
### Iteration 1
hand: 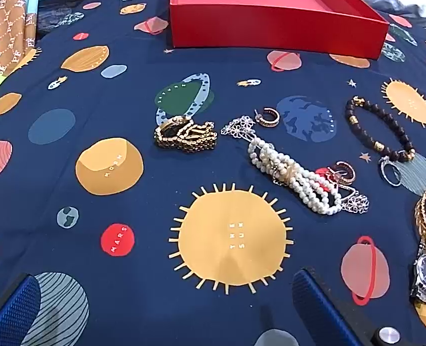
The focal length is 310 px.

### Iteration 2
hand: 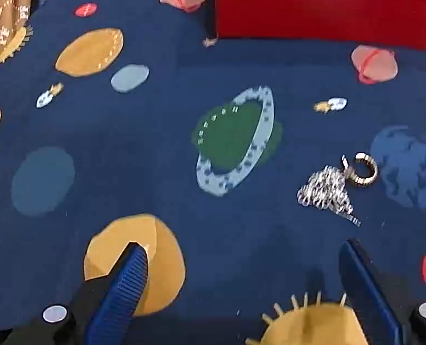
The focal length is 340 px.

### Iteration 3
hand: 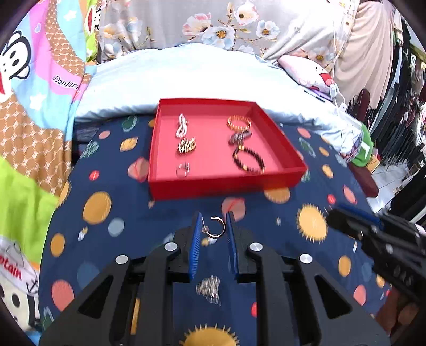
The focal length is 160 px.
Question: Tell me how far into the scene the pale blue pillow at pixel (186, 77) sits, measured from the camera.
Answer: Roughly 485 millimetres.

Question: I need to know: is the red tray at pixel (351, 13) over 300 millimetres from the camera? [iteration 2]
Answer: no

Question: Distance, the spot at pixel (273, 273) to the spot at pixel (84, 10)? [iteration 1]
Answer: It's about 441 millimetres.

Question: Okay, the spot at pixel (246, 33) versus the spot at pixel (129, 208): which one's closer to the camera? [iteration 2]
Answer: The spot at pixel (129, 208) is closer.

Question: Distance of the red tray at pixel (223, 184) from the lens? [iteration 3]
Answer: Approximately 215 millimetres.

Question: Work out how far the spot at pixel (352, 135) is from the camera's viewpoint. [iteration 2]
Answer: Maybe 176 millimetres.

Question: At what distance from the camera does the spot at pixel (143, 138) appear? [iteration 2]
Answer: 179 millimetres or so.

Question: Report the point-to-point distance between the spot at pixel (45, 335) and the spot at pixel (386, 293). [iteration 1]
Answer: Roughly 186 millimetres.

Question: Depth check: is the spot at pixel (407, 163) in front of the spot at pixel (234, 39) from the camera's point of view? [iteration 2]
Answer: yes

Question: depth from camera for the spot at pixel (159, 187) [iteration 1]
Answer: Close to 187 millimetres.

